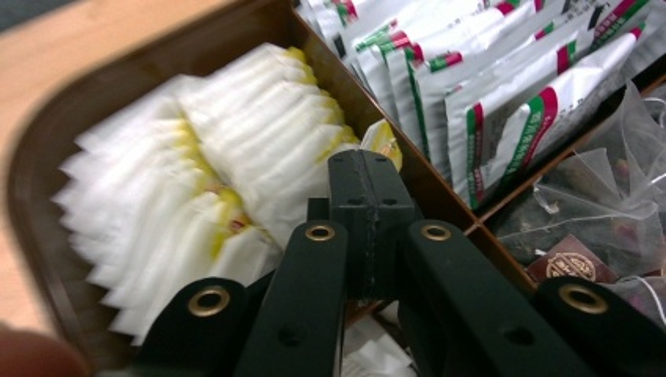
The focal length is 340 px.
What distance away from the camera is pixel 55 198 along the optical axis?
0.126 meters

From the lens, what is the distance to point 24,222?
0.357ft

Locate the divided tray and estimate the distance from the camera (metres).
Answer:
(47, 157), 0.125 metres

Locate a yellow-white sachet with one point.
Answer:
(382,142)

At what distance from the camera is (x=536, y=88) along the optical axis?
5.51 inches

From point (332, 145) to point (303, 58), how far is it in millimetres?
48

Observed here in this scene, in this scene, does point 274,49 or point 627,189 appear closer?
point 627,189

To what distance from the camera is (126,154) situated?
0.137 metres

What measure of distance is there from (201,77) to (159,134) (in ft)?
0.110

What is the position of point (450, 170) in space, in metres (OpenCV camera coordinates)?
(0.052, -0.008, 0.152)

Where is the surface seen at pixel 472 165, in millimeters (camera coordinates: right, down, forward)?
(61, -10, 150)

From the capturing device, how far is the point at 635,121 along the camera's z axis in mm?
131

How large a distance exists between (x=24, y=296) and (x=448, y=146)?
0.204m

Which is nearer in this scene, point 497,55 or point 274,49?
point 497,55

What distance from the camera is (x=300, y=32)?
15.6cm

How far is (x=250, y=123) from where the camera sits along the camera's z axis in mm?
144

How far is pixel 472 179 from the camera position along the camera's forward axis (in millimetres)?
152

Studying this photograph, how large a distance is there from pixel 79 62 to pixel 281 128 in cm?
15.5
